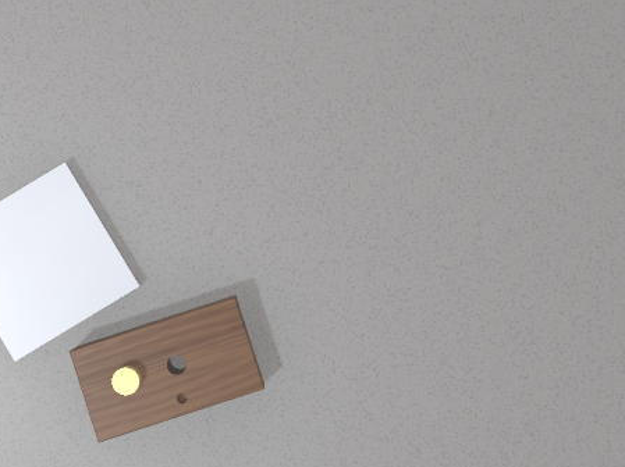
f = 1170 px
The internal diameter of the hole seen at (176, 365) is 10 millimetres.
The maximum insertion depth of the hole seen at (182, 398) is 6 millimetres.
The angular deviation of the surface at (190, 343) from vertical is 90 deg.
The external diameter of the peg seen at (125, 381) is 13 millimetres.
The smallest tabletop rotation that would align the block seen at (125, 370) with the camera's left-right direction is 18 deg.
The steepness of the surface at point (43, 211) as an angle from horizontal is 0 deg.
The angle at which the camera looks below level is 87 deg.
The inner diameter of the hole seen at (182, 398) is 5 millimetres.
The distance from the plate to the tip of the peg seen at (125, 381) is 9 millimetres.
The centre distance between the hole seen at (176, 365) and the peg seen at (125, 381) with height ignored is 25 millimetres.
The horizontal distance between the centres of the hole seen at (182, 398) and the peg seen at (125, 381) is 29 millimetres.
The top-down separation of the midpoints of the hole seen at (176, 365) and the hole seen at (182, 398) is 17 millimetres.
